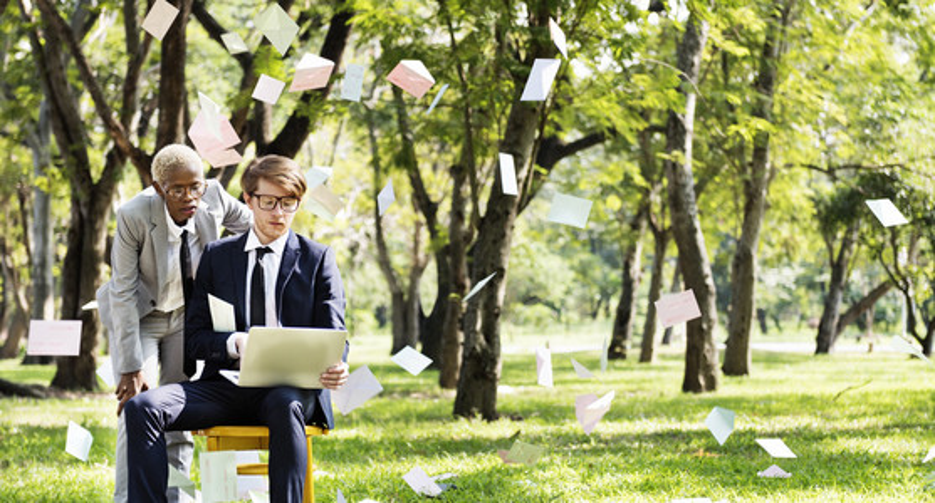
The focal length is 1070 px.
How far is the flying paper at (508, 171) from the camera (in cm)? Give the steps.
Endpoints: (506, 153), (510, 195)
Real span ≈ 23.4 cm
Span in pixels = √((510 − 506)² + (195 − 153)²) = 42 px
Distance = focal length × real span ÷ span in pixels = 1070 × 23.4 ÷ 42 = 596.1 cm
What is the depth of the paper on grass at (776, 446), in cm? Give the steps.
Endpoints: (755, 439), (797, 456)
Real span ≈ 27.5 cm
Span in pixels = √((797 − 755)² + (456 − 439)²) = 45 px
Distance = focal length × real span ÷ span in pixels = 1070 × 27.5 ÷ 45 = 653.9 cm
